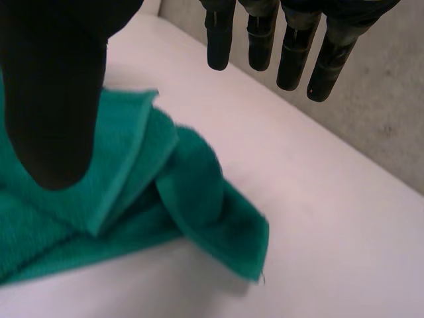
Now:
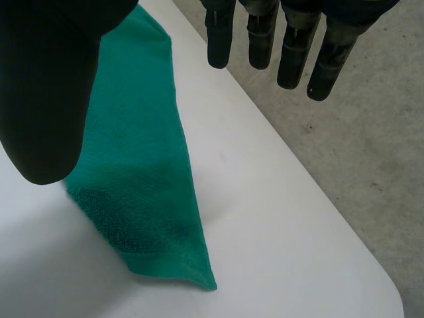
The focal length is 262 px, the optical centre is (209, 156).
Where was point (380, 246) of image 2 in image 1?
out of view
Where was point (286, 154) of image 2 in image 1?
[368, 167]
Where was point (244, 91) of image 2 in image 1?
[296, 108]
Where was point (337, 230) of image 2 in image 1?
out of view
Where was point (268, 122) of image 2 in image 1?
[334, 136]
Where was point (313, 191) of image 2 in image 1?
[419, 206]
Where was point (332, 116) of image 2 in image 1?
[416, 110]
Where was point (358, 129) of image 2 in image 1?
out of view
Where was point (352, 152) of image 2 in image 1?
out of view
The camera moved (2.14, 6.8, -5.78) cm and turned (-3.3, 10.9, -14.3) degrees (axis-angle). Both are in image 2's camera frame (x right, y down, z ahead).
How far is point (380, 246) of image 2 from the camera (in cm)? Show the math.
Match in image 1: out of view, so can't triangulate
Depth: about 63.0 cm
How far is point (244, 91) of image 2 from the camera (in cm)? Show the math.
Match in image 1: (296, 108)
Lens distortion: small
Corrected for the turn = (296, 108) rotated by (3.3, -10.9, 14.3) degrees = (255, 111)
Parallax in y = 111 - 91 = 20 px
Pixels from centre = 111 - 156 = -45 px
Depth = (focal length * move down - pixels from centre * move ahead) / parallax = (262 * 6.8 - (-45) * (-5.78)) / 20 = (1781.6 - 260.1) / 20 = 1521.5 / 20 = 76.1 cm
